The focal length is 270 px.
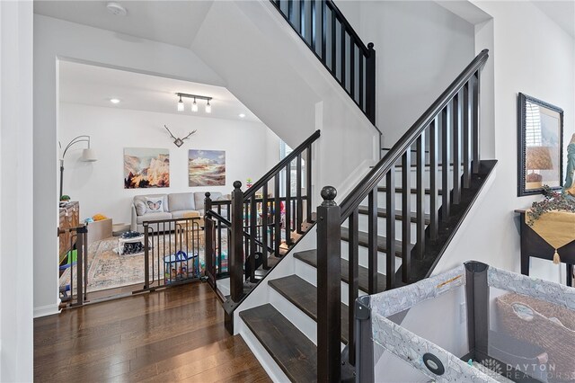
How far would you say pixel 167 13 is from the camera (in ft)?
8.21

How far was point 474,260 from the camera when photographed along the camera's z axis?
5.63ft

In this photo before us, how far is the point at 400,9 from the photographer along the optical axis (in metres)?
3.07

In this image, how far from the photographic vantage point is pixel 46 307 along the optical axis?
2.50 meters

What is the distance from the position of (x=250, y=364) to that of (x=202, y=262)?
2.34m

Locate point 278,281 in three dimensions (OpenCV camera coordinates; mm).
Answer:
(-71, 746, 2229)

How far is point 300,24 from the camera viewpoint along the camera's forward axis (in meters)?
2.59

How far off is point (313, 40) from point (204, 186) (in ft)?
18.2

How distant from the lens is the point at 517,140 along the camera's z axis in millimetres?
1900

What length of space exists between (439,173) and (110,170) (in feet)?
22.0

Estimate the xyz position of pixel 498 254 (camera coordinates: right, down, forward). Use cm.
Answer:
(148, 44, 189)

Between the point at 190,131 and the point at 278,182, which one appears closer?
the point at 278,182

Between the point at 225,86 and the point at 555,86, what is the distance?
3.36 meters

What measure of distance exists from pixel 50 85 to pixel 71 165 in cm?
414

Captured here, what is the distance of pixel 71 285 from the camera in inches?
107

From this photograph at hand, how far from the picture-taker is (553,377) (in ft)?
4.32

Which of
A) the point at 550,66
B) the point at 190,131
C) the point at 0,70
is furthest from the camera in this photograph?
the point at 190,131

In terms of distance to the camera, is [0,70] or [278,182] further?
[278,182]

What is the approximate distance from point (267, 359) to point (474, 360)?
126cm

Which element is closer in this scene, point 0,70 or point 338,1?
point 0,70

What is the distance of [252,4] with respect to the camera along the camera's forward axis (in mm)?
2203

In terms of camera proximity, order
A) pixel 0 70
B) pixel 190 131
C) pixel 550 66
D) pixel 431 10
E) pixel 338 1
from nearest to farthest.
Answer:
pixel 0 70, pixel 550 66, pixel 431 10, pixel 338 1, pixel 190 131

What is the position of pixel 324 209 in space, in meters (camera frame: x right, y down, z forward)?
(0.17, 0.08, 1.21)
